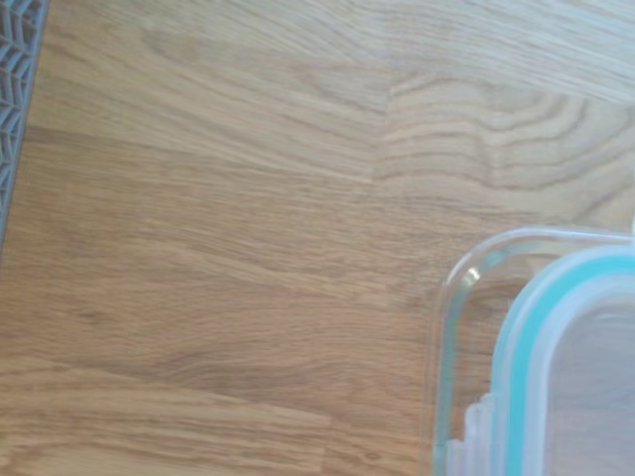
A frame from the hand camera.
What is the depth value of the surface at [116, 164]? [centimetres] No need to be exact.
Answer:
Approx. 27 centimetres.
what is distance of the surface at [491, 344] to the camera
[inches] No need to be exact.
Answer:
Approx. 10 inches.
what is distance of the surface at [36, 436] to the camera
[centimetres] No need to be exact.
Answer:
Approx. 26 centimetres.
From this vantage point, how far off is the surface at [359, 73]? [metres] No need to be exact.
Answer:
Approx. 0.26 metres.
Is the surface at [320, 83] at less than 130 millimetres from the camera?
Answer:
No.
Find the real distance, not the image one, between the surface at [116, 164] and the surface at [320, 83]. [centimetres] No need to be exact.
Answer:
Approx. 10 centimetres.
